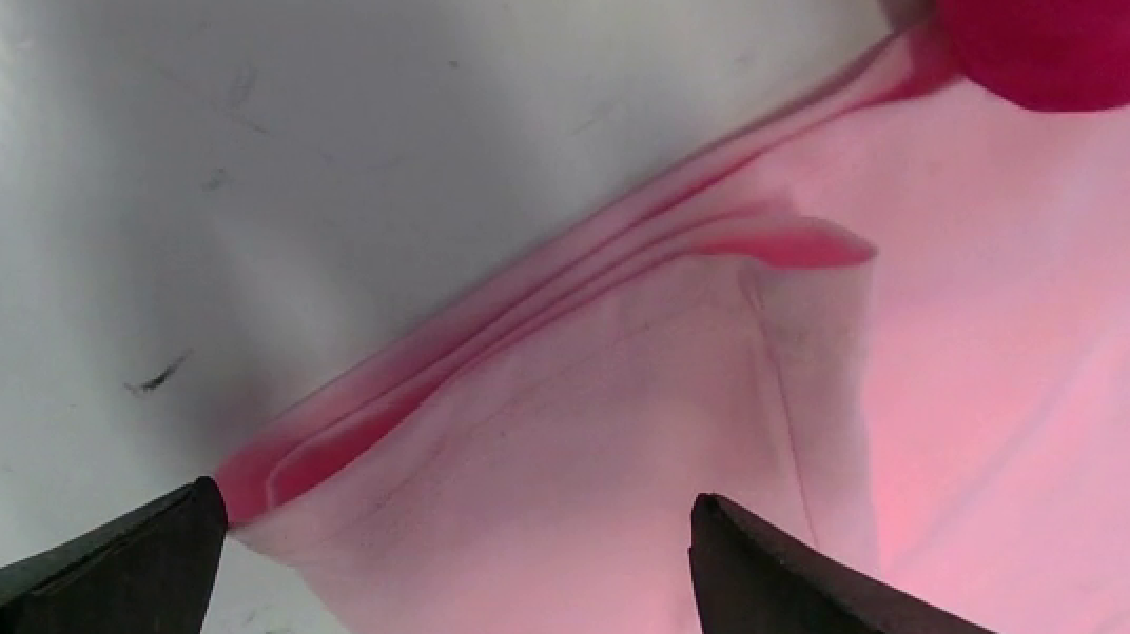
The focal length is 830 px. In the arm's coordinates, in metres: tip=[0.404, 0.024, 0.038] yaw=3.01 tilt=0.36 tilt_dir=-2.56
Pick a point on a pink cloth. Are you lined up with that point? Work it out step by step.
Pink cloth: pixel (481, 493)
Going straight down, the gripper lands at: (423, 421)
Gap right in the picture: about 0.012 m
Gap up in the picture: about -0.024 m
Picture right, in the arm's axes = (cos(yaw), sin(yaw)) = (cos(3.01), sin(3.01)) = (-0.991, 0.131)
Picture up, in the arm's axes = (-sin(yaw), cos(yaw)) = (-0.131, -0.991)
Move = gap right * picture right + gap up * picture up = 0.012 * (-0.991, 0.131) + (-0.024) * (-0.131, -0.991) = (-0.009, 0.025) m
Goal = tip + move = (0.404, 0.024) + (-0.009, 0.025) = (0.395, 0.049) m
Distance to move = sqrt((-0.009)^2 + 0.025^2) = 0.027 m
Lined up (within 0.02 m)? 0.027 >= 0.02, so no
